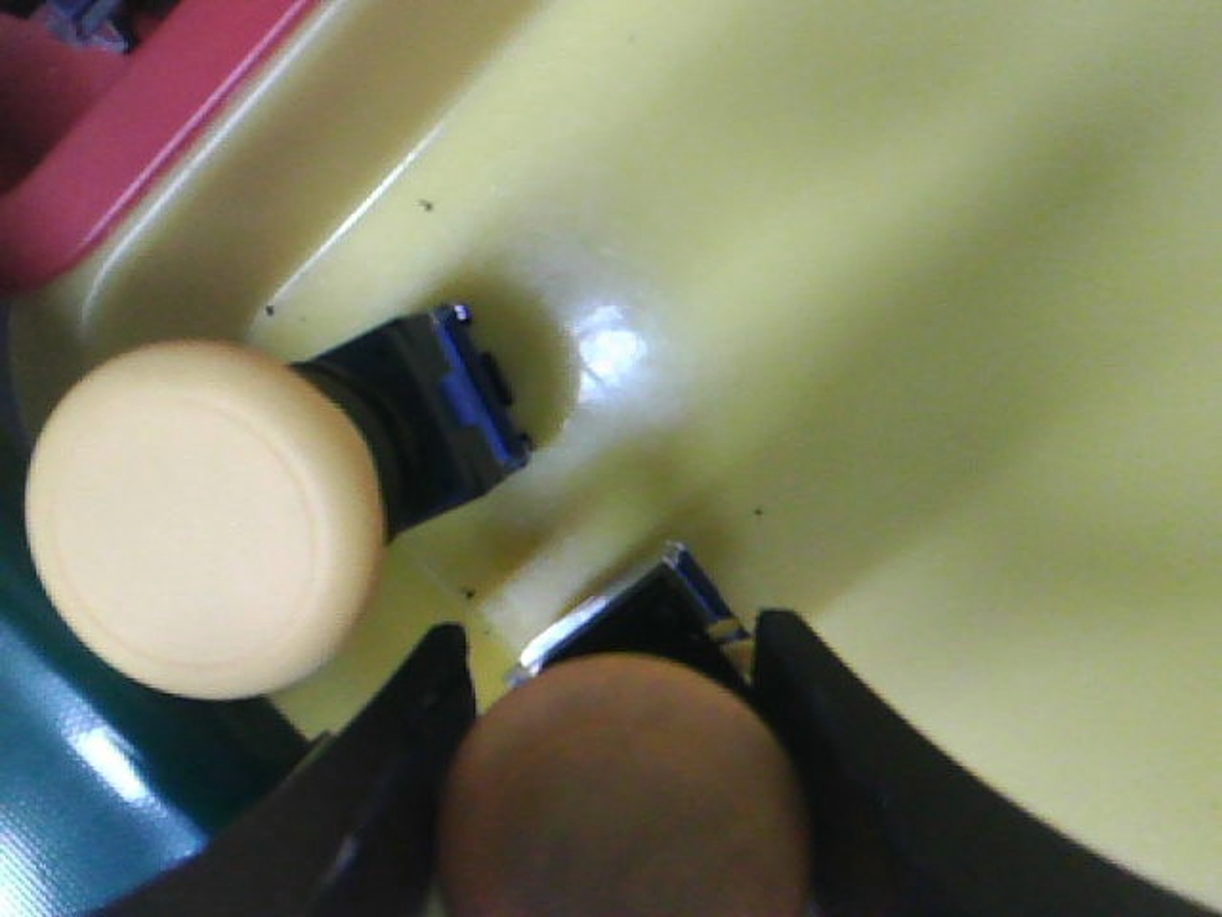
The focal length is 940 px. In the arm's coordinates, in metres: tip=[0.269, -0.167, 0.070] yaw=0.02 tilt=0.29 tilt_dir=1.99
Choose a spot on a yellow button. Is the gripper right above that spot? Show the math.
Yellow button: at (205, 524)
Where the gripper would land: (629, 694)
Gap right in the image ~ -0.040 m
Gap up in the image ~ 0.026 m
Image right, in the arm's axes = (cos(yaw), sin(yaw)) = (cos(0.02), sin(0.02)) = (1.000, 0.020)
Image up, in the arm's axes = (-sin(yaw), cos(yaw)) = (-0.020, 1.000)
Move = gap right * image right + gap up * image up = -0.040 * (1.000, 0.020) + 0.026 * (-0.020, 1.000) = (-0.041, 0.025) m
New position = tip + move = (0.269, -0.167) + (-0.041, 0.025) = (0.228, -0.142) m
Distance to move = sqrt((-0.041)**2 + 0.025**2) = 0.048 m
Lined up (within 0.02 m)? 0.048 >= 0.02, so no
